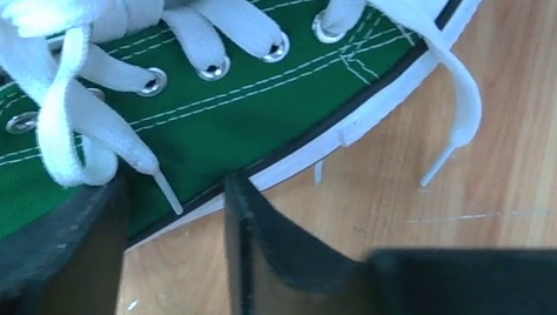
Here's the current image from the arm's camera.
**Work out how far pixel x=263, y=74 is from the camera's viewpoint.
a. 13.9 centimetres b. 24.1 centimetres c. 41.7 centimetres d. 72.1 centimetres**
a.

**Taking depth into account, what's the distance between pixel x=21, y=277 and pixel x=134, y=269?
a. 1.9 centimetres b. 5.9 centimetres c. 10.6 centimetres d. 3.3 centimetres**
c.

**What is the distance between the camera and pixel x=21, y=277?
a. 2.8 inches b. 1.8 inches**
a.

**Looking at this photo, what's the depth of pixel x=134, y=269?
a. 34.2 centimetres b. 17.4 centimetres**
b.

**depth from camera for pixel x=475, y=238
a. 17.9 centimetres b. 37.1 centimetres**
a.

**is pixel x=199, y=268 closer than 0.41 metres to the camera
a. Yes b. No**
a.

